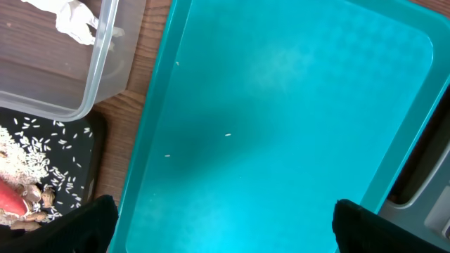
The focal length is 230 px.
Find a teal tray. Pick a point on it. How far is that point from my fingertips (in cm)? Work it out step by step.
Where the fingertips would meet: pixel (223, 208), depth ≈ 9.5 cm
Teal tray: pixel (308, 76), depth ≈ 25.2 cm
Forward = object depth - fingertip depth = 25.2 - 9.5 = 15.7 cm
Right of the fingertips ≈ 9.3 cm
Down from the fingertips ≈ -8.9 cm
Distance = √(forward² + right² + down²) = √(15.7² + 9.3² + (-8.9)²) = 20.3 cm
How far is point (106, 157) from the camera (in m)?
0.269
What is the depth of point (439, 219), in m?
0.233
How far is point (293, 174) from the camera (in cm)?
27.9
